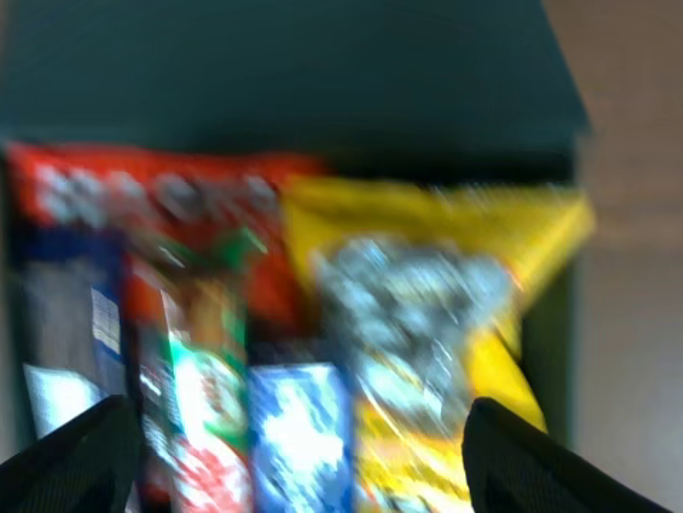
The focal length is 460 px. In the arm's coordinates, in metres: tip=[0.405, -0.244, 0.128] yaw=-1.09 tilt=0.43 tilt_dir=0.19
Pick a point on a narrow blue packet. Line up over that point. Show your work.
Narrow blue packet: at (300, 411)
Spot straight below the gripper: (269, 347)
Gap right in the picture ~ 0.010 m
Gap up in the picture ~ -0.019 m
Picture right, in the arm's axes = (cos(yaw), sin(yaw)) = (cos(-1.09), sin(-1.09)) = (0.462, -0.887)
Picture up, in the arm's axes = (-sin(yaw), cos(yaw)) = (0.887, 0.462)
Move = gap right * picture right + gap up * picture up = 0.010 * (0.462, -0.887) + (-0.019) * (0.887, 0.462) = (-0.012, -0.018) m
New position = tip + move = (0.405, -0.244) + (-0.012, -0.018) = (0.393, -0.262) m
Distance to move = sqrt((-0.012)**2 + (-0.018)**2) = 0.022 m
Already lined up (within 0.02 m)? 0.022 >= 0.02, so no
